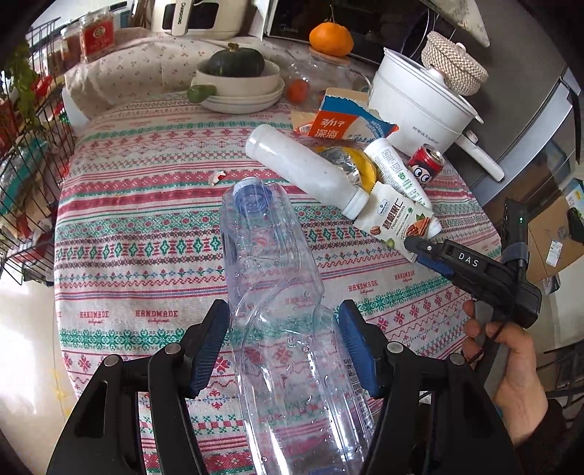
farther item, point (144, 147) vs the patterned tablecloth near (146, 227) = Point (144, 147)
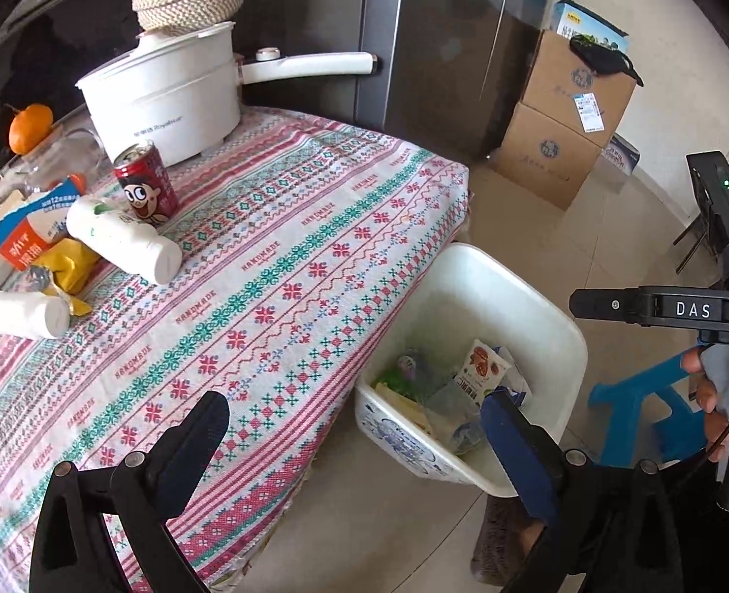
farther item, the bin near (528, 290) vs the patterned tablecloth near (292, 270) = The bin
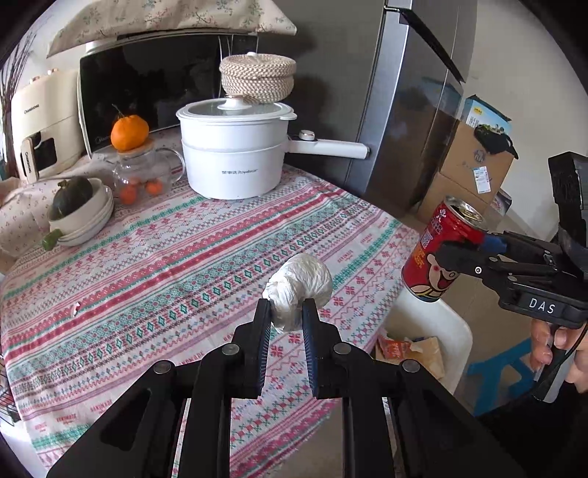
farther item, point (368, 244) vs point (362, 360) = Point (368, 244)
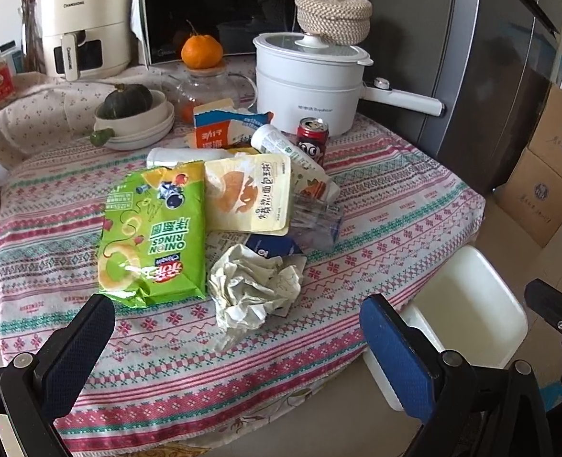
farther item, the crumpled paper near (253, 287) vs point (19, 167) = Point (19, 167)
